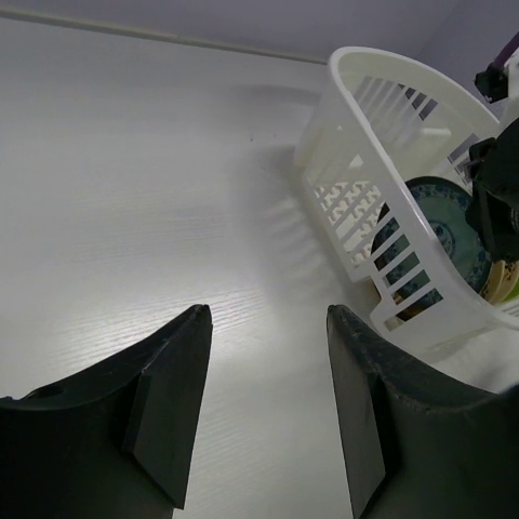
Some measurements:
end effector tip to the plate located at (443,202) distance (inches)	14.0
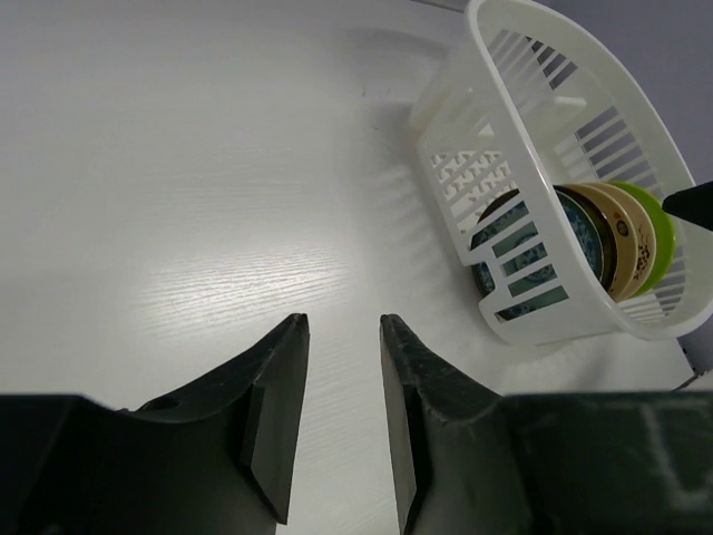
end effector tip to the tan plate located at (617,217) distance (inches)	16.0
